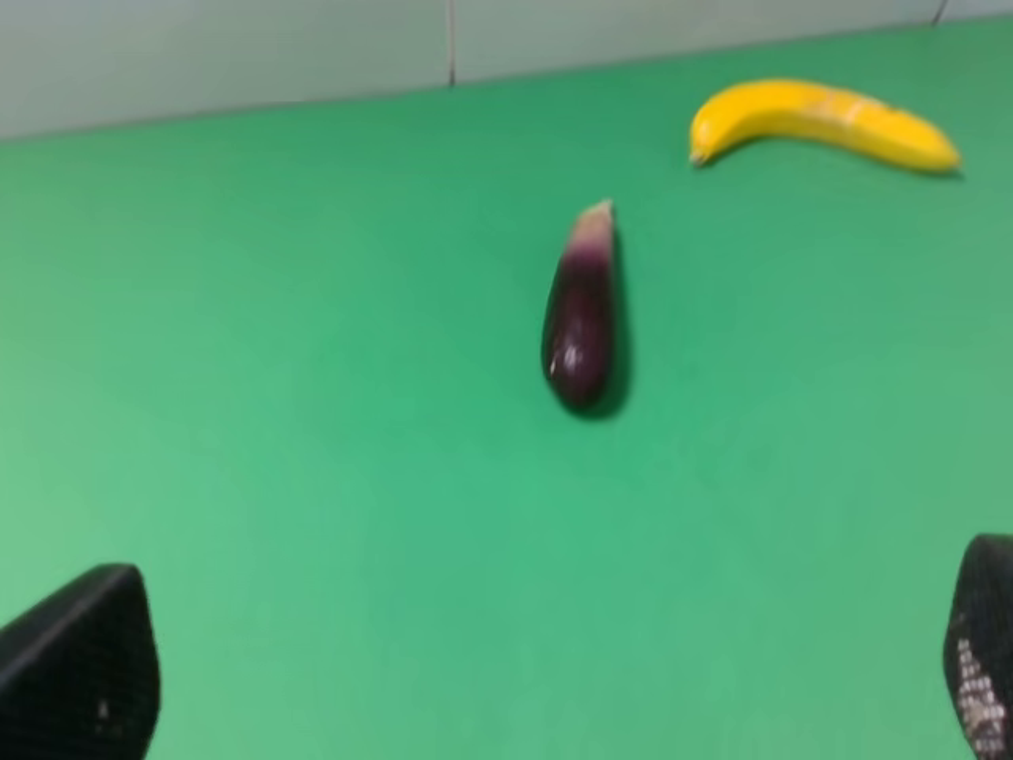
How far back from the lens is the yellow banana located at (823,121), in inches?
Its depth is about 27 in.
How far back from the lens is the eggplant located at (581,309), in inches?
Its depth is about 22 in.
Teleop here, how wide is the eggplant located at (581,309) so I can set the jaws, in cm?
Approximately 4 cm.
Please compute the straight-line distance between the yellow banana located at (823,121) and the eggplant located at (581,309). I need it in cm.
Roughly 26 cm in a straight line.
